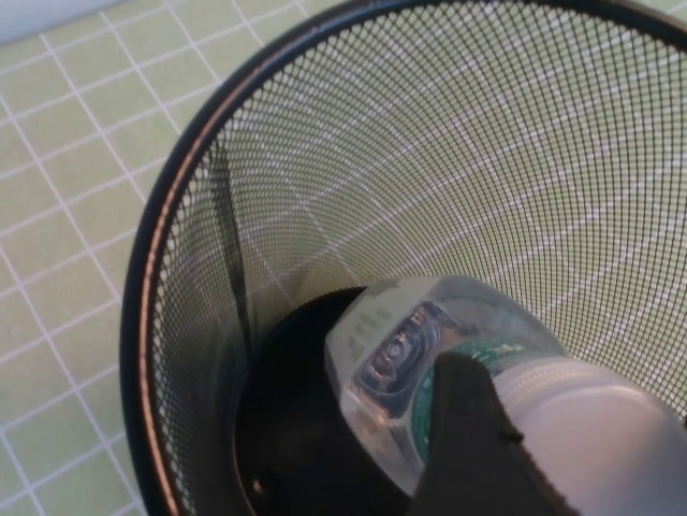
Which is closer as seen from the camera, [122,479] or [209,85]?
[122,479]

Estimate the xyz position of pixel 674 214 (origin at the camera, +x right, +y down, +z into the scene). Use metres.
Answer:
(0.261, -0.041, 0.509)

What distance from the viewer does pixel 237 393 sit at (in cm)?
40.3

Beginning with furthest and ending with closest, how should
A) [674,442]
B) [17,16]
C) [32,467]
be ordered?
[17,16] → [32,467] → [674,442]

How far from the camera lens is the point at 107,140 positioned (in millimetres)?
478

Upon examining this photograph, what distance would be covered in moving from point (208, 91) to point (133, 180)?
0.094 meters

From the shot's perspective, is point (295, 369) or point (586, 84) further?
point (586, 84)

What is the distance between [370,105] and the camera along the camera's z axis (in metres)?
0.515

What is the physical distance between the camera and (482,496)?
0.215 feet

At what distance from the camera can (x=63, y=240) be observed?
44.5 cm

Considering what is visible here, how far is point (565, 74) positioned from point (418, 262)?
8.77 inches

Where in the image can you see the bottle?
(419,355)

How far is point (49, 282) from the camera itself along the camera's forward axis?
17.02 inches

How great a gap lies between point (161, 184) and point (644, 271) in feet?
1.397

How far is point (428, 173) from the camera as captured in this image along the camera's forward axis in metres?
0.500

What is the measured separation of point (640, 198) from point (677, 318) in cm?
9.9

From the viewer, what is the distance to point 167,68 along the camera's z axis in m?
0.508

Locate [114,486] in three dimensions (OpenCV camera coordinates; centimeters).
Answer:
(-13.4, 13.1, 39.0)

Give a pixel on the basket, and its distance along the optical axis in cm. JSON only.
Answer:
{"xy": [172, 280], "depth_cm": 16.7}
